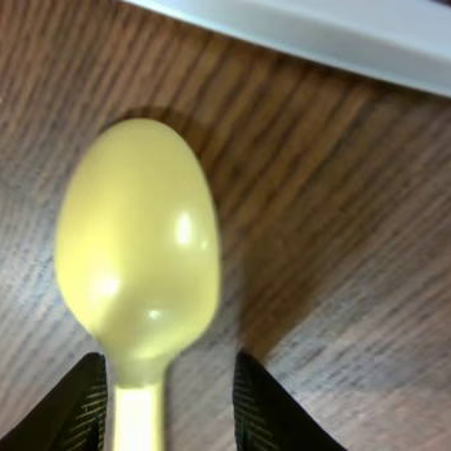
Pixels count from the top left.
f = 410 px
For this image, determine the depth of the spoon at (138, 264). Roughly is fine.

In camera coordinates, the spoon at (138, 264) has a depth of 7 cm.

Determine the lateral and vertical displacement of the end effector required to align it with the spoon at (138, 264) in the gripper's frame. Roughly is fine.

To center the spoon at (138, 264) on the tool axis, the gripper moves 1 cm left and 3 cm up.

